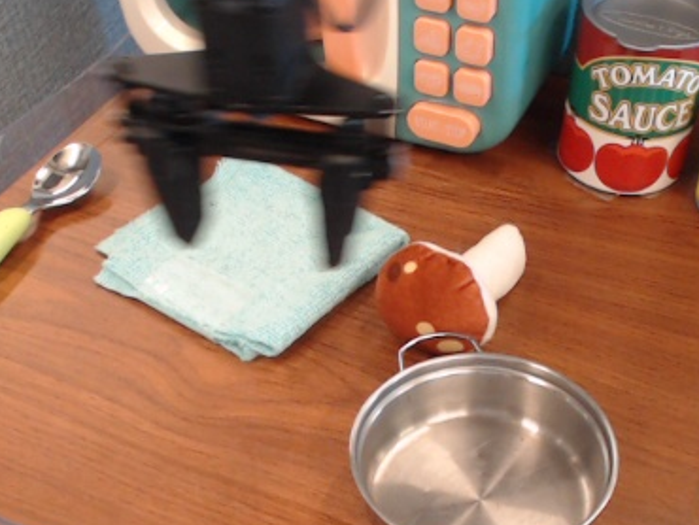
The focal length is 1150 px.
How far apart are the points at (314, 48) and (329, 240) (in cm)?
6.8
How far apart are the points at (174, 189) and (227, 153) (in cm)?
2.3
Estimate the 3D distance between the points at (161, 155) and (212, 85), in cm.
3.5
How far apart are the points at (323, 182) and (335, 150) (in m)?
0.012
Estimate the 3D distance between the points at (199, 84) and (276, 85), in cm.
3.1
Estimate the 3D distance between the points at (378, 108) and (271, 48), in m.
0.040
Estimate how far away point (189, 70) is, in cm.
39.5
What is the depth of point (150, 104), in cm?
39.9
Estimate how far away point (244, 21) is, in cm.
36.2
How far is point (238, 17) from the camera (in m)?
0.361
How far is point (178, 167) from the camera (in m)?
0.408
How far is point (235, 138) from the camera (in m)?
0.401
